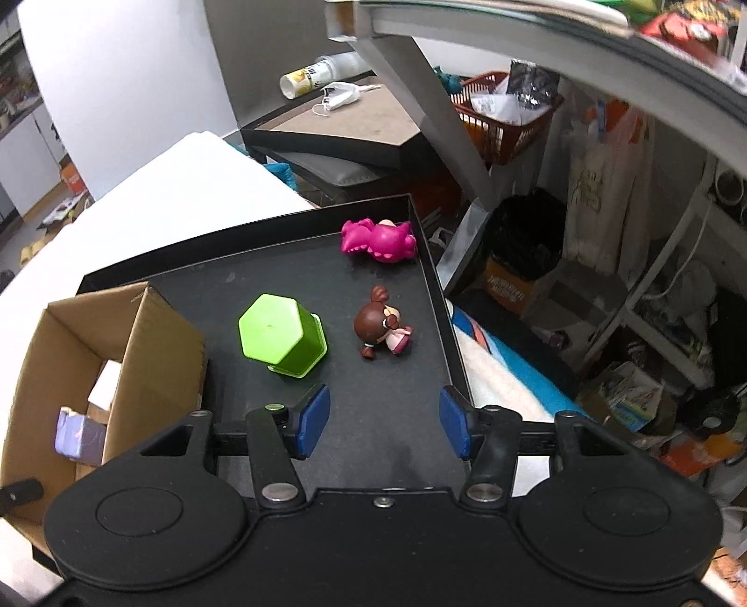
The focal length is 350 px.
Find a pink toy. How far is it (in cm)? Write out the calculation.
Location: (390, 243)
Endpoints: (342, 238), (415, 243)
Span in pixels = √((415 - 342)² + (243 - 238)²) = 73 px
Real span ≈ 6.3 cm
Depth = focal length × real span / span in pixels = 350 × 6.3 / 73 = 30.2 cm
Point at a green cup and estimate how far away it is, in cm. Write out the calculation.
Location: (278, 334)
Endpoints: (264, 362), (302, 307)
Span in pixels = √((302 - 264)² + (362 - 307)²) = 67 px
Real span ≈ 4.5 cm
Depth = focal length × real span / span in pixels = 350 × 4.5 / 67 = 23.5 cm
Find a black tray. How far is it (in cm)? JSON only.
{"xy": [382, 437], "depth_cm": 23.2}
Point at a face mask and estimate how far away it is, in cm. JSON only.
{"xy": [338, 93], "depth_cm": 63.1}
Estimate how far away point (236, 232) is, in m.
0.319
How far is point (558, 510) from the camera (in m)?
0.047
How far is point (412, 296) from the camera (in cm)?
29.3
